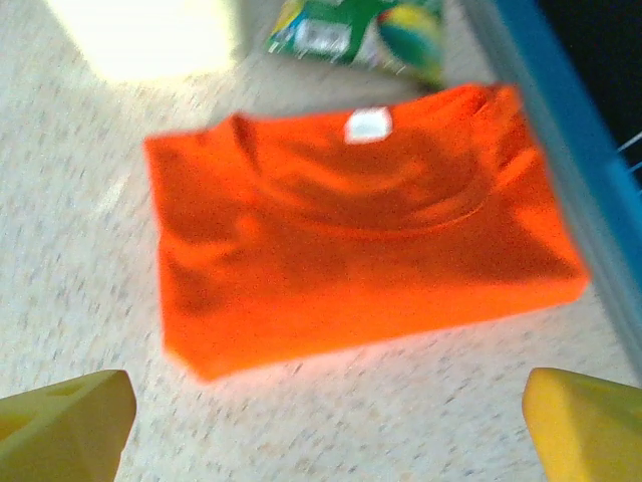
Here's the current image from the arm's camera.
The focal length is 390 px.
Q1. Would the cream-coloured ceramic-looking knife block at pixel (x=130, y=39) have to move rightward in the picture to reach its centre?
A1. yes

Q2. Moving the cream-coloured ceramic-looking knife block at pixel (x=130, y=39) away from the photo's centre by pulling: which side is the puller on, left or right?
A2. left

